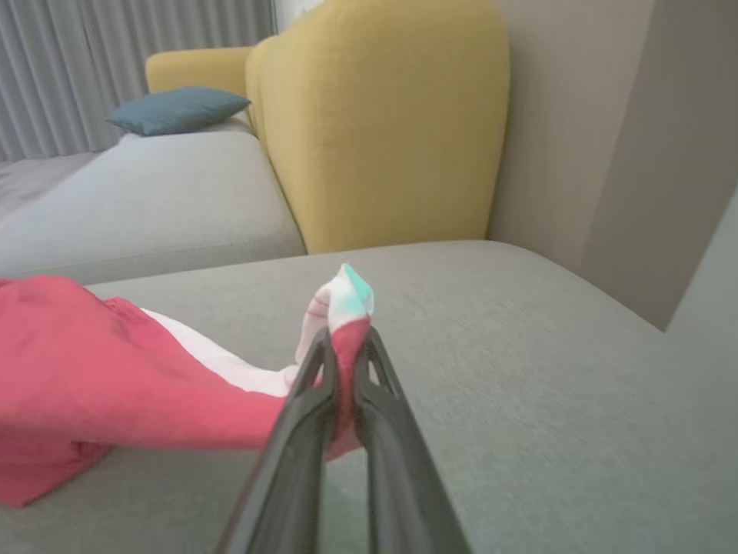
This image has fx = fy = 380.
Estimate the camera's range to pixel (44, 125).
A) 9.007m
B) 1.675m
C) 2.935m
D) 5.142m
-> C) 2.935m
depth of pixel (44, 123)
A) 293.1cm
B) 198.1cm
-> A) 293.1cm
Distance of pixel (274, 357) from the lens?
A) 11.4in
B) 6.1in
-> A) 11.4in
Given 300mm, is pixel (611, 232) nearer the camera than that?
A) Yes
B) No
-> B) No
